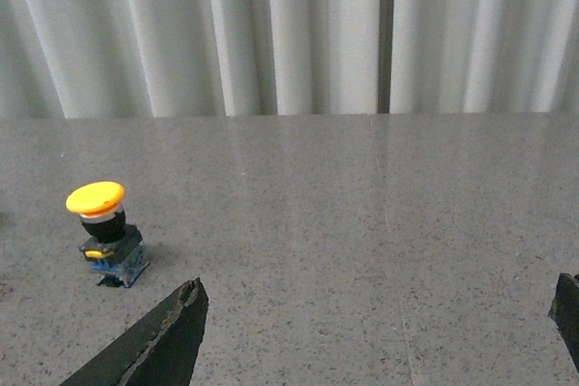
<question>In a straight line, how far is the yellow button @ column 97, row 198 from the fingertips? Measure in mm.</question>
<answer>Approximately 268 mm.</answer>
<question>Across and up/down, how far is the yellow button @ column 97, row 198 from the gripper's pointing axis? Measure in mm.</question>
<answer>175 mm left and 85 mm down.</answer>
